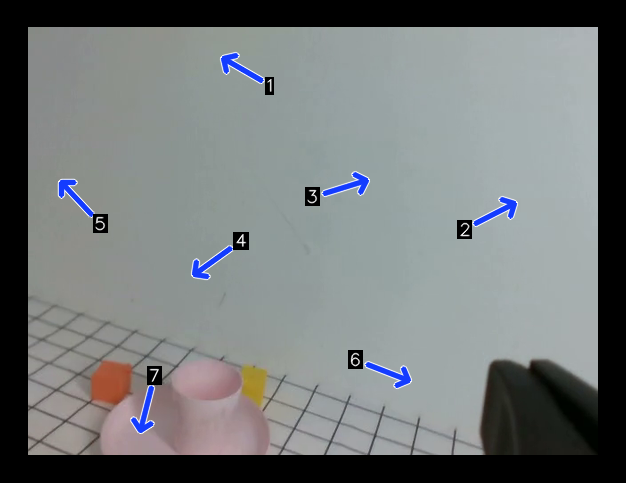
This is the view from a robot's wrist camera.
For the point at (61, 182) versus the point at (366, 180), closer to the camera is the point at (366, 180).
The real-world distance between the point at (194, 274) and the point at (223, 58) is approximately 28.5 centimeters.
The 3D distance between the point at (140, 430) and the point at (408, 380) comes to 32.8 centimeters.
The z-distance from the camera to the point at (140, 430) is 59.5 centimeters.
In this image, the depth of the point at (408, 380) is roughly 69.1 centimeters.
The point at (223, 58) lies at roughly 61.4 centimeters from the camera.
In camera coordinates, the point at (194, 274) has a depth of 73.4 centimeters.
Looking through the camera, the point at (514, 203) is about 57.1 centimeters away.
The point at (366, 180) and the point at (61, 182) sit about 42.7 centimeters from each other.
